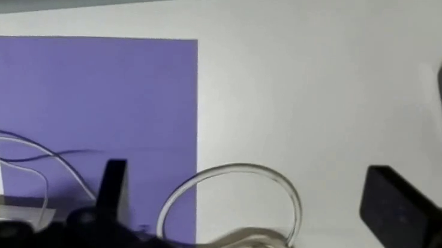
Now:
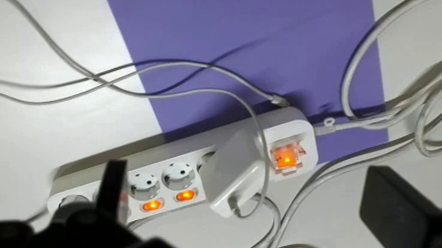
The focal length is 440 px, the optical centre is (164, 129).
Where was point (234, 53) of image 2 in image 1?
[77, 153]
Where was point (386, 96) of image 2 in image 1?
[198, 239]
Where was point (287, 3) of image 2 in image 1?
[128, 130]
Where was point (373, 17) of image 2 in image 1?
[196, 167]
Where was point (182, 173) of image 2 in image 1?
hidden
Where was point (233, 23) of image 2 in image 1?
[82, 129]
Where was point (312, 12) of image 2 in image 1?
[147, 145]
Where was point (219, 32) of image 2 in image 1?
[69, 131]
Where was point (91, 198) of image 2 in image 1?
out of view
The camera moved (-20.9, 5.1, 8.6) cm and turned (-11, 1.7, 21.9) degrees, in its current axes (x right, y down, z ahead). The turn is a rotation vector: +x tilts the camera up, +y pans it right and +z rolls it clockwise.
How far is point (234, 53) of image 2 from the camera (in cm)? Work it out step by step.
Match in image 1: (77, 153)
Lens distortion: small
Without the rotation = (77, 153) rotated by (11, -1.7, -21.9) degrees = (63, 104)
Shift in x = 63 − 234 = -171 px
Pixels from centre = 63 − 164 = -101 px
Depth = (focal length × move right − pixels from centre × move ahead) / shift = (440 × (-20.9) − (-101) × 8.6) / (-171) = (-9196 − (-868.6)) / (-171) = -8327.4 / (-171) = 48.7 cm
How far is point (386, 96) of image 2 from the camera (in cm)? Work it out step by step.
Match in image 1: (198, 239)
Lens distortion: small
Without the rotation = (198, 239) rotated by (11, -1.7, -21.9) degrees = (206, 137)
Shift in x = 206 − 386 = -180 px
Pixels from centre = 206 − 164 = 42 px
Depth = (focal length × move right − pixels from centre × move ahead) / shift = (440 × (-20.9) − 42 × 8.6) / (-180) = (-9196 − 361.2) / (-180) = -9557.2 / (-180) = 53.1 cm
